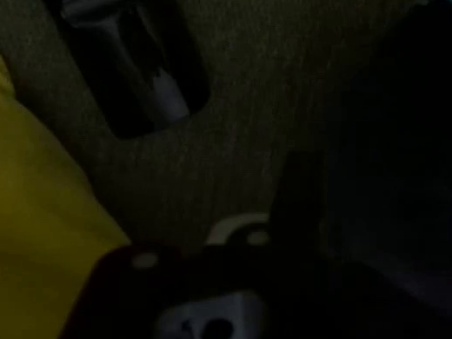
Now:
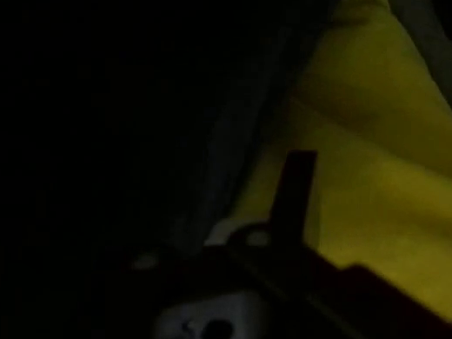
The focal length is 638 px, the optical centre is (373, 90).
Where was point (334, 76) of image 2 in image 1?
out of view
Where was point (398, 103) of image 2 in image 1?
[21, 248]
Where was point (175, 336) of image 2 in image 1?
on the gripper
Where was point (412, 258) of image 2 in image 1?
out of view
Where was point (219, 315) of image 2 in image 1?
on the gripper
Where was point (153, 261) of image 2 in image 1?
on the gripper
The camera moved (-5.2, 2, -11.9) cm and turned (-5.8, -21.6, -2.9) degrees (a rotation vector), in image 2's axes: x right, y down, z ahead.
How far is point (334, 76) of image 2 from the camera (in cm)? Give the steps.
Same point in image 1: out of view, so can't triangulate
Depth by eye: about 39.0 cm
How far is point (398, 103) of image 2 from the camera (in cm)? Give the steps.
Same point in image 1: (21, 248)
Lens distortion: small
Corrected for the turn = (21, 248) rotated by (5.8, 21.6, 2.9) degrees = (290, 156)
Disparity in x = 290 - 398 = -108 px
Pixels from centre = 290 - 373 = -83 px
Depth = (focal length * move right - pixels from centre * move ahead) / disparity = (638 * (-5.2) - (-83) * (-11.9)) / (-108) = (-3317.6 - 987.7) / (-108) = -4305.3 / (-108) = 39.9 cm
